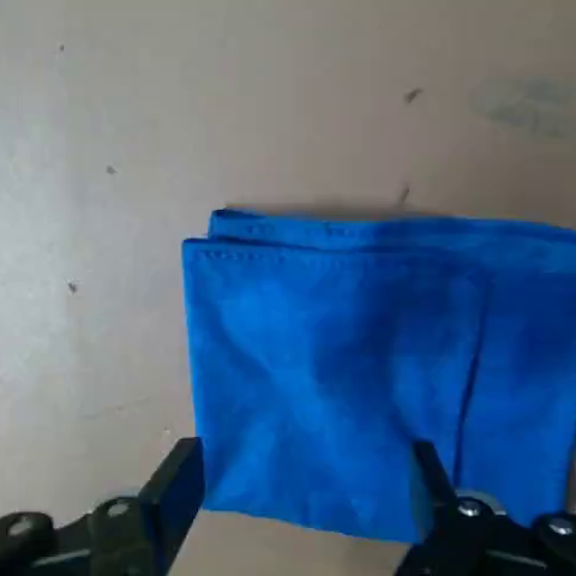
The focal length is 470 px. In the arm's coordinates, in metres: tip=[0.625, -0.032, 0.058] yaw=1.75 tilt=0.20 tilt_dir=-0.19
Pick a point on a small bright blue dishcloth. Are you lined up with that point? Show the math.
Small bright blue dishcloth: pixel (349, 341)
Going straight down, the gripper lands at: (320, 393)
Gap right in the image: about 0.013 m
Gap up in the image: about 0.024 m
Image right, in the arm's axes = (cos(yaw), sin(yaw)) = (cos(1.75), sin(1.75)) = (-0.178, 0.984)
Image up, in the arm's axes = (-sin(yaw), cos(yaw)) = (-0.984, -0.178)
Move = gap right * image right + gap up * image up = 0.013 * (-0.178, 0.984) + 0.024 * (-0.984, -0.178) = (-0.026, 0.009) m
Target = tip + move = (0.625, -0.032) + (-0.026, 0.009) = (0.599, -0.023) m
Length of the move = sqrt((-0.026)^2 + 0.009^2) = 0.028 m
Lined up (within 0.02 m)? 0.028 >= 0.02, so no
